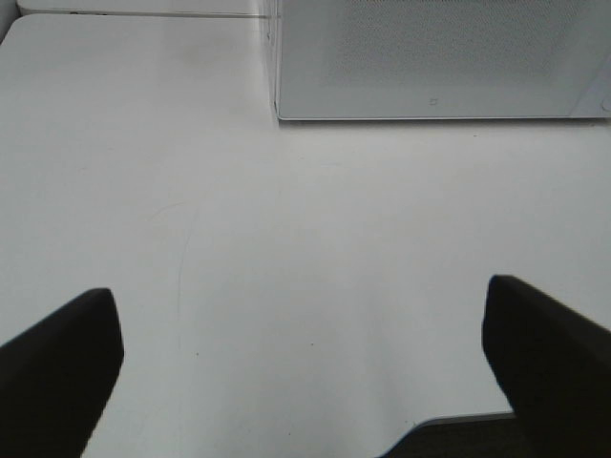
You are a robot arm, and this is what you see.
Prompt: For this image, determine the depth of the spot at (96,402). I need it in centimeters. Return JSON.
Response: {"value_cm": 10.9}

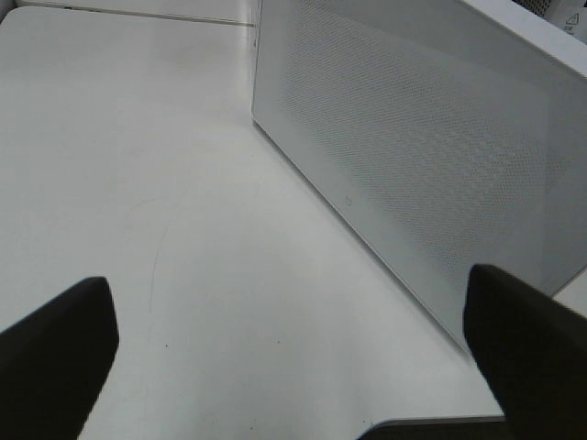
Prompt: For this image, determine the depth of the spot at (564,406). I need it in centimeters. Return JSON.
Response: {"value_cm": 8.3}

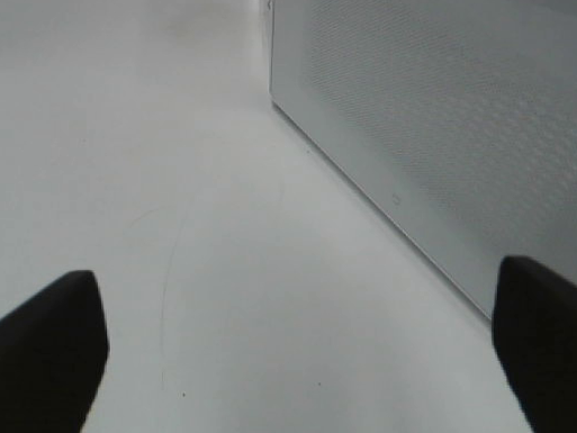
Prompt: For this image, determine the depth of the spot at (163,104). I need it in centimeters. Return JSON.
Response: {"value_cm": 55.3}

